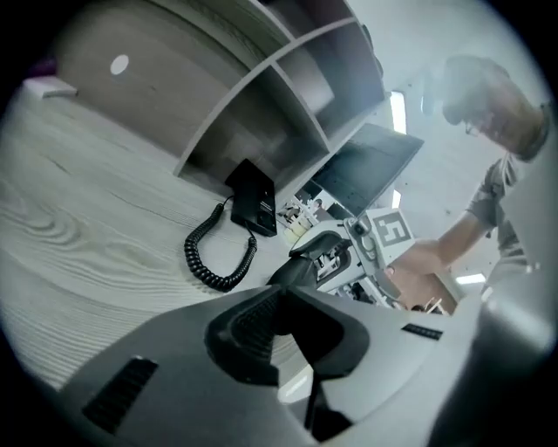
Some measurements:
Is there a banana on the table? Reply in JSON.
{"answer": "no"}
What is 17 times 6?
17 times 6 is 102.
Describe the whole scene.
A wide, tilted view shows a pale wood-grain tabletop with a shelf unit and a black device with a coiled cord. A gripper with dark fingers fills the foreground, and another mechanical device with a black-and-white square marker is beyond it. A person in a light top stands on the right, under bright ceiling lights.
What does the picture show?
A gripper's view of a wood-grain table with a black device on a coiled cord, a shelf unit, and a person standing nearby.
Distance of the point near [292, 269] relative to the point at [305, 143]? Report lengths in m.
About 0.400 metres.
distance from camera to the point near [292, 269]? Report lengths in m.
Maybe 0.151 metres.
